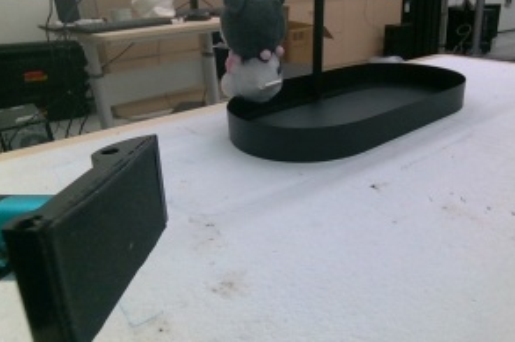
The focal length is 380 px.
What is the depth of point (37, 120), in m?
1.422
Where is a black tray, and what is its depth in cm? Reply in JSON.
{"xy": [341, 109], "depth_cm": 43.5}
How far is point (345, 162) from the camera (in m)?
0.310
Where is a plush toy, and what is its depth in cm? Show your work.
Location: (252, 18)
Opposite edges: (222, 29), (283, 33)
Apparent span = √((283 − 222)² + (33 − 29)²) = 61 px
Real span ≈ 5.5 cm
Distance from the camera = focal length × real span / apparent span = 380 × 5.5 / 61 = 34.3 cm
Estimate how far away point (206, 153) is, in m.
0.333
